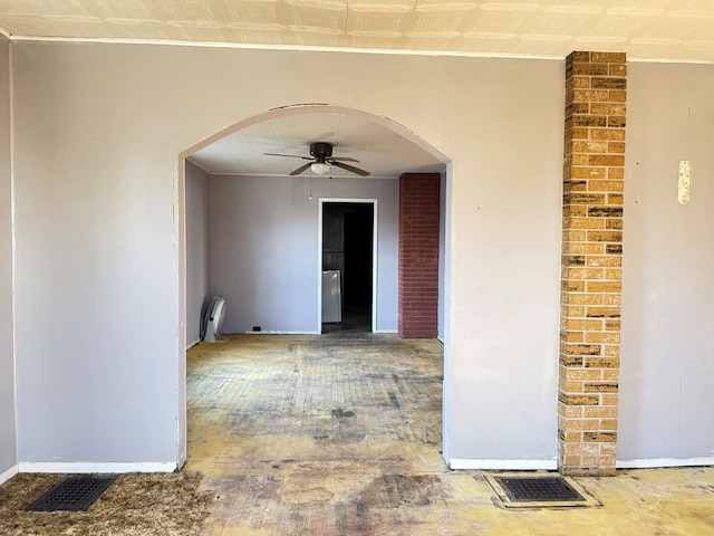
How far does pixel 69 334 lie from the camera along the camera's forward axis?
8.98 ft

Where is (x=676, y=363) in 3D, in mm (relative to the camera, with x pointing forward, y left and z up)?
(2938, -2084, -622)

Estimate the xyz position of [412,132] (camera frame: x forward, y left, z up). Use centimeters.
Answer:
(280, -34, 84)

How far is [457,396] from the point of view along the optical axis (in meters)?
2.87

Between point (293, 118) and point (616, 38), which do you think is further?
point (293, 118)

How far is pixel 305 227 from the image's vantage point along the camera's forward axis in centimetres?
772

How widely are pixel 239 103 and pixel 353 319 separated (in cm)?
713

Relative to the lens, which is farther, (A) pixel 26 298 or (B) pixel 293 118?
(B) pixel 293 118

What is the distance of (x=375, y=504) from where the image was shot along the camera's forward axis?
2.46 metres

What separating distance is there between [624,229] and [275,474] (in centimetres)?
268

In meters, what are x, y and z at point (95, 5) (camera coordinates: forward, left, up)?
(2.24, 1.30, 1.31)

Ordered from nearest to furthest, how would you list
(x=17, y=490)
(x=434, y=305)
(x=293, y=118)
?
(x=17, y=490) < (x=293, y=118) < (x=434, y=305)

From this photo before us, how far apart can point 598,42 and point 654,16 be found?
336mm

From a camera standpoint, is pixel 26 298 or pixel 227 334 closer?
pixel 26 298

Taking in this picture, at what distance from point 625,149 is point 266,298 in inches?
236

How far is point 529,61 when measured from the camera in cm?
279

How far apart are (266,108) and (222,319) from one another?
5.03 m

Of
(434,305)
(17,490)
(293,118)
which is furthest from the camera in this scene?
(434,305)

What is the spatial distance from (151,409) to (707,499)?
328 centimetres

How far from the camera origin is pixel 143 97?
2693mm

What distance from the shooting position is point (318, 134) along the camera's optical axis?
15.7 ft

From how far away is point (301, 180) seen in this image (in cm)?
767

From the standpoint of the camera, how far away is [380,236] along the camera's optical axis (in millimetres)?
7898
